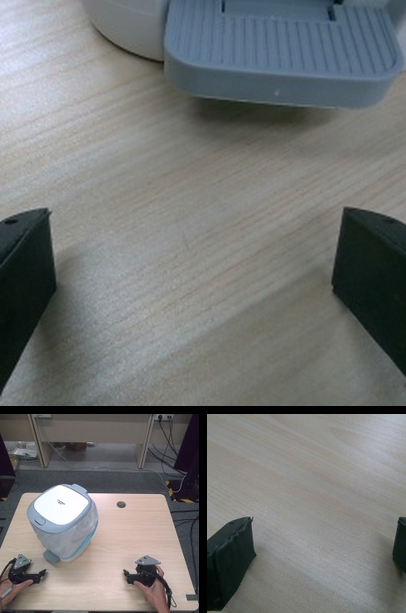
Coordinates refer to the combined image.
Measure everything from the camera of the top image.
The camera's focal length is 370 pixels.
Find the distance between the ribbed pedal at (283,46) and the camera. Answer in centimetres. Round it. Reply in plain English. Measured from the camera, the ribbed pedal at (283,46) is 11 cm away.
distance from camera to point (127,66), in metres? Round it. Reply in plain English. Measured from the camera, point (127,66) is 0.15 m away.
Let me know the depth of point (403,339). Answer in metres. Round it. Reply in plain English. Looking through the camera, point (403,339) is about 0.08 m away.
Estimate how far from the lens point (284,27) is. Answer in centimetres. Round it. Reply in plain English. The camera sees point (284,27) at a depth of 11 cm.
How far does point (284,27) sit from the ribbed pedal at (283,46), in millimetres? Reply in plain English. Taking depth into account, the ribbed pedal at (283,46) and point (284,27) are 9 mm apart.
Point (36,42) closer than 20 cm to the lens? Yes
